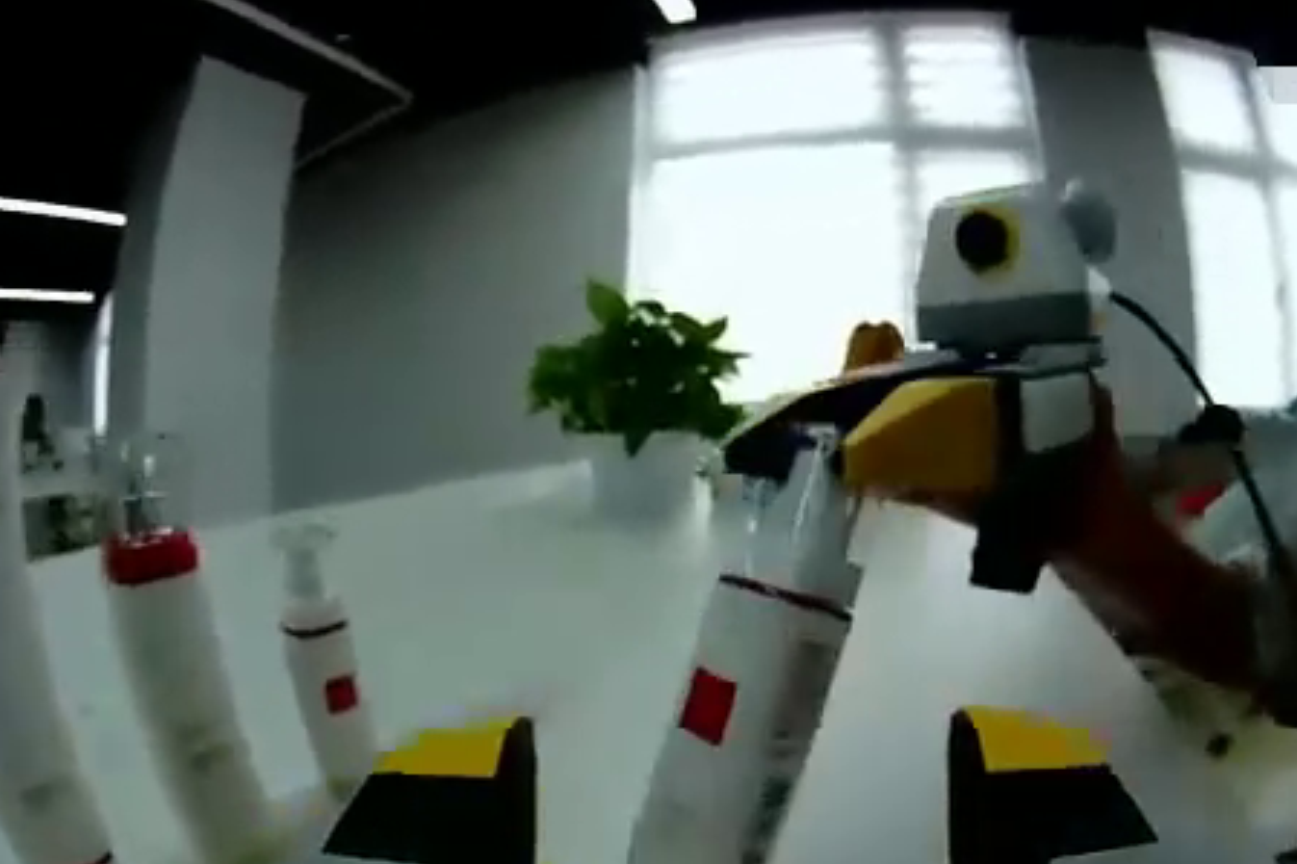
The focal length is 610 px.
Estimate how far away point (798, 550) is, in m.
0.126
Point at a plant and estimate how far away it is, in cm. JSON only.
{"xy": [642, 374], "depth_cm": 95.9}
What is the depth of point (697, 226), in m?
2.579
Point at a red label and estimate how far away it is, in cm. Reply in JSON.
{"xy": [712, 694], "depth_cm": 12.4}
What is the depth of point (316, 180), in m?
3.109
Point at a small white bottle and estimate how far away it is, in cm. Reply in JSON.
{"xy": [322, 648], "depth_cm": 20.8}
